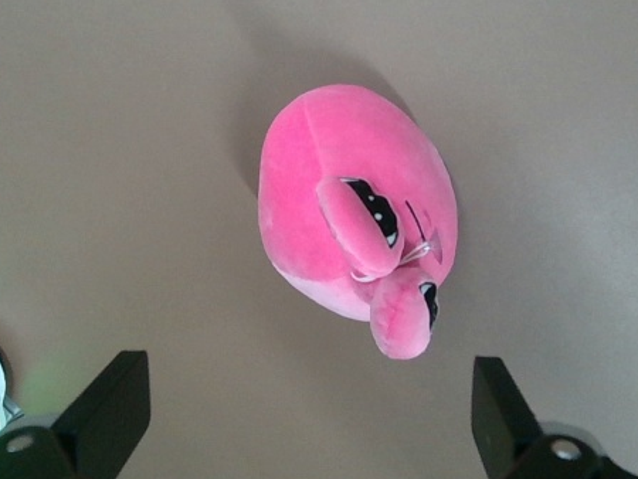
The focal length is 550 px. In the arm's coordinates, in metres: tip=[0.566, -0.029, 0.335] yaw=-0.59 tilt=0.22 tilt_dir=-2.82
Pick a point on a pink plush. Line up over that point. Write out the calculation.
Pink plush: pixel (359, 214)
Spot straight below the gripper: (361, 228)
Gap right in the picture ≈ -0.002 m
Gap up in the picture ≈ 0.005 m
Picture right, in the arm's axes = (cos(yaw), sin(yaw)) = (cos(-0.59), sin(-0.59)) = (0.831, -0.556)
Picture up, in the arm's axes = (-sin(yaw), cos(yaw)) = (0.556, 0.831)
Move = gap right · picture right + gap up · picture up = -0.002 · (0.831, -0.556) + 0.005 · (0.556, 0.831) = (0.001, 0.005) m
Target = tip + move = (0.566, -0.029) + (0.001, 0.005) = (0.567, -0.024) m
Distance to move = √(0.001² + 0.005²) = 0.005 m
Lined up before moving (within 0.02 m)? 0.005 < 0.02, so yes
